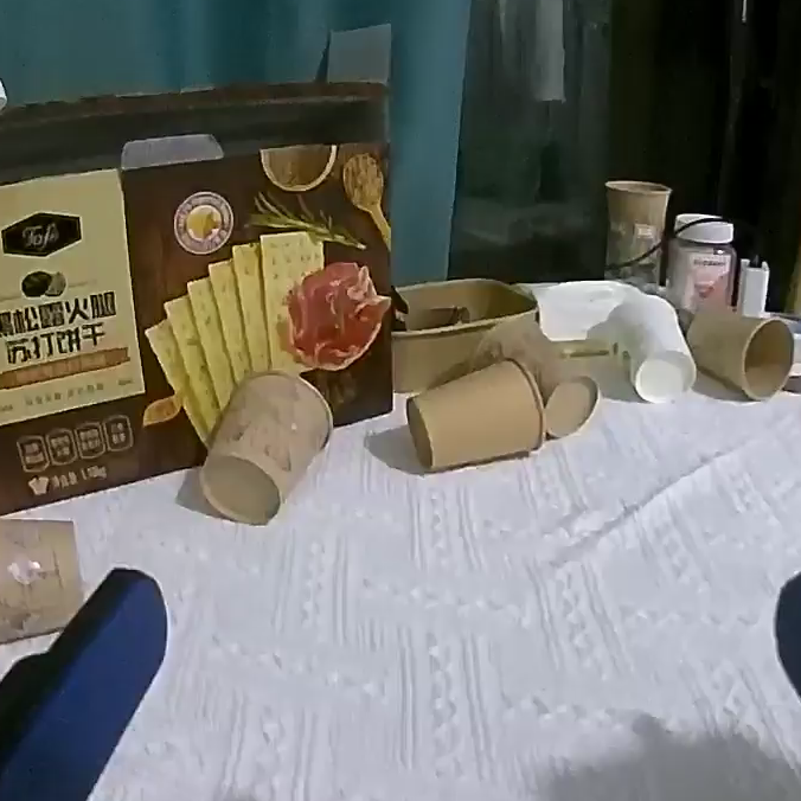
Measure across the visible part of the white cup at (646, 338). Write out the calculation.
Actual span ~ 10.1 cm
Opposite edges: (621, 304), (685, 391)
Span in pixels = sqrt((685 - 621)**2 + (391 - 304)**2) = 108 px
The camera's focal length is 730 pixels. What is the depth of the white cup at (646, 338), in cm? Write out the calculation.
Depth = focal length * actual span / span in pixels = 730 * 10.1 / 108 = 68.3 cm
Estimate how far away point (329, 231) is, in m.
0.517
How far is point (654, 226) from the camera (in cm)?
80.2
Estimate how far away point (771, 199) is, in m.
1.225
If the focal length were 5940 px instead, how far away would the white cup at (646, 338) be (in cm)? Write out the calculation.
Depth = focal length * actual span / span in pixels = 5940 * 10.1 / 108 = 555.5 cm
